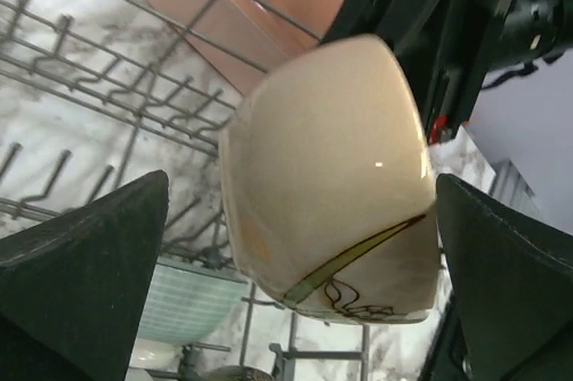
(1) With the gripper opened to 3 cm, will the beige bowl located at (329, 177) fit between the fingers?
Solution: No.
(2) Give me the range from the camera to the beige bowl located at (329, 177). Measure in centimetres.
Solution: 13.7
